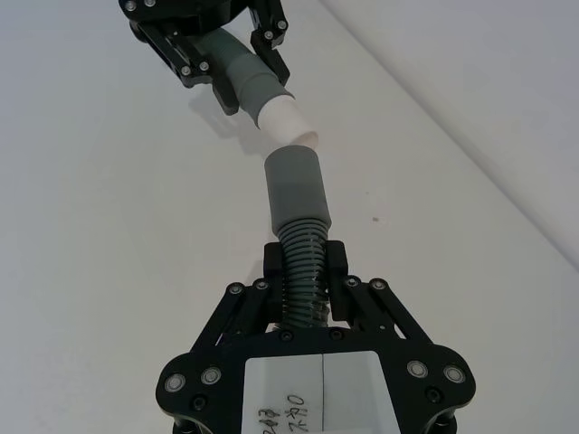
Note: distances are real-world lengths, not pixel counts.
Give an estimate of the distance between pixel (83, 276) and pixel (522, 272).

About 0.383m, straight-line.

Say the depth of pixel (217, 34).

I'd estimate 0.200m.

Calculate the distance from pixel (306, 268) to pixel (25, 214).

Around 0.263m.

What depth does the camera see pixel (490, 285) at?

The depth is 0.320m.

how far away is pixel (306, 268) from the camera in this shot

Its depth is about 0.162m.

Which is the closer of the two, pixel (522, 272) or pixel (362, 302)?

Pixel (362, 302).

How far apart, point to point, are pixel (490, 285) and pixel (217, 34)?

Roughly 0.302m in a straight line.

